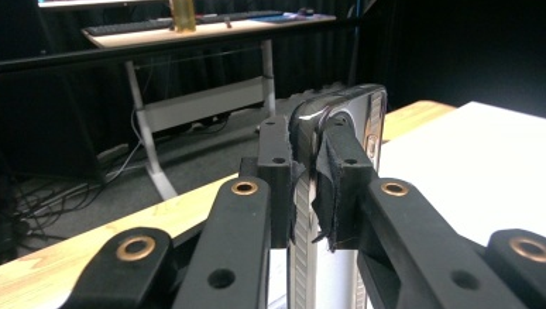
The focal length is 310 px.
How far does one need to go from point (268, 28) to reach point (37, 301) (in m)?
1.058

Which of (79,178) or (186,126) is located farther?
(186,126)

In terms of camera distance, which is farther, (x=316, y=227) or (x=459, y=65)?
(x=459, y=65)

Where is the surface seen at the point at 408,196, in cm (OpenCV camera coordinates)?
(3.3, 1.0, 7.2)

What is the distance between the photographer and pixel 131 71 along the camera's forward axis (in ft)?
4.383

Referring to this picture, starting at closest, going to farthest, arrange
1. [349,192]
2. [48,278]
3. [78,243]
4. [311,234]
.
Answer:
[349,192], [311,234], [48,278], [78,243]

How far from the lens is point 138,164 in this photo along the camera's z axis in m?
1.805

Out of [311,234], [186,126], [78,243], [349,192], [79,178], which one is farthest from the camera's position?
[186,126]

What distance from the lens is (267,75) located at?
1.758 m

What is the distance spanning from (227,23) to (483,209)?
116.0 cm

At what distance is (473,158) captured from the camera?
40.4 centimetres

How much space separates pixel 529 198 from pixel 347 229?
1.166ft

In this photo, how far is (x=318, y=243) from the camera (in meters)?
0.105

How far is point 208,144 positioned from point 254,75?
59.6 cm

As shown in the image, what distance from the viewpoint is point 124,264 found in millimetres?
57

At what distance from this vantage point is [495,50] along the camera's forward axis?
1.086m

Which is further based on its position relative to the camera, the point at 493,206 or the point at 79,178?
the point at 79,178

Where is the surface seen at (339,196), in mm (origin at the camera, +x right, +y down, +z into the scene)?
(18, 12, 84)

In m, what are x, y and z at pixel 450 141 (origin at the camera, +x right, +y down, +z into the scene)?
(0.266, -0.019, 0.449)

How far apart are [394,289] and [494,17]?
4.457 ft

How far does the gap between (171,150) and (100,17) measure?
30.67 inches

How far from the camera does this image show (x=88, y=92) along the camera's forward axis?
1.487m

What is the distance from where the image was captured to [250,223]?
0.212ft
